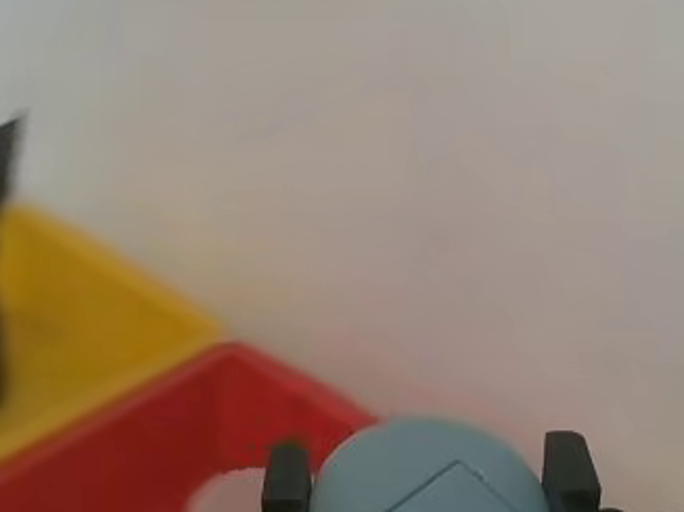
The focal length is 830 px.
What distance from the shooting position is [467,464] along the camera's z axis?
0.164 m

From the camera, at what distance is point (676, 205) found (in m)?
0.310

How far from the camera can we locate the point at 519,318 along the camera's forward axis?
37.9 centimetres

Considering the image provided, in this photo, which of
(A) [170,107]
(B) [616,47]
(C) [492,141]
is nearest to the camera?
(B) [616,47]

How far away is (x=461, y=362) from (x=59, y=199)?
31.2 centimetres

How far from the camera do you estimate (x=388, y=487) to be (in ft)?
0.530

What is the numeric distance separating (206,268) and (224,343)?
12.2 centimetres

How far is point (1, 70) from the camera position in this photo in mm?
574

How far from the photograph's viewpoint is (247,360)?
384 millimetres

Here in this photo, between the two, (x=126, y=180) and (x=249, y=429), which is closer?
(x=249, y=429)

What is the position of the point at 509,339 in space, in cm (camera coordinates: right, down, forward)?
(8.0, 4.0, 38.7)

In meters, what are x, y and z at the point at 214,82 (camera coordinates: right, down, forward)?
(-0.069, -0.095, 0.457)

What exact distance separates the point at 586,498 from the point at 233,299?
366 mm

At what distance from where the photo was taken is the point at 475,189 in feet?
1.210

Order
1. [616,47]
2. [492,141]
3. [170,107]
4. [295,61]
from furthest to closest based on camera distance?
[170,107] → [295,61] → [492,141] → [616,47]

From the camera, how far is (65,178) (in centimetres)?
56.2

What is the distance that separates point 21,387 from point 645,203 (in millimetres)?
328

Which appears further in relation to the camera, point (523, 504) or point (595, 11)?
point (595, 11)

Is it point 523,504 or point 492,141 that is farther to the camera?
point 492,141

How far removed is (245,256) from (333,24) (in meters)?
0.152

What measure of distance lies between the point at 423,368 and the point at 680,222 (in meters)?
0.163

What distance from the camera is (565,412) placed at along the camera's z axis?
14.98 inches

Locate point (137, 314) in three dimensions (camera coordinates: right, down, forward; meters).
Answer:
(-0.107, 0.031, 0.437)
